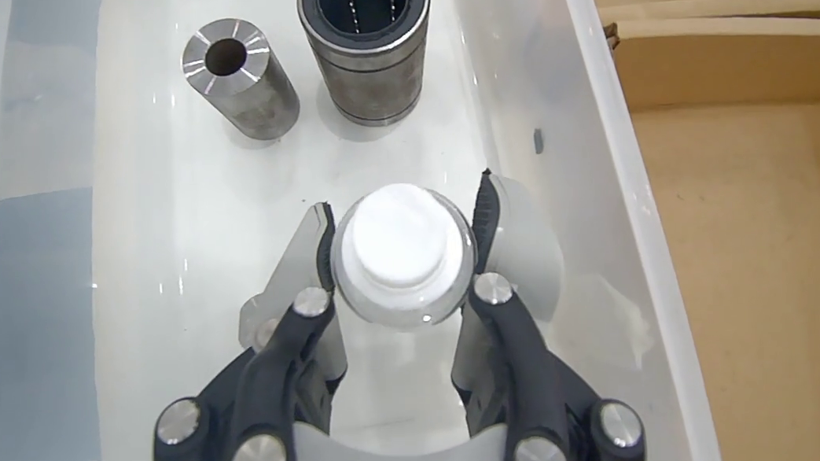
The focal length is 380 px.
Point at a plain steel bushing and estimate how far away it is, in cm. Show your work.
Position in the image: (240, 76)
Endpoints: (215, 108), (271, 52)
Size in the image = √((271 − 215)² + (108 − 52)²) = 79 px
True size ≈ 3.4 cm
Distance from the camera = focal length × true size ÷ size in the image = 380 × 3.4 ÷ 79 = 16.4 cm
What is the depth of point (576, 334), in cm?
14.1
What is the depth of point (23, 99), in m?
0.117
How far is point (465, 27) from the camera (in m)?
0.216
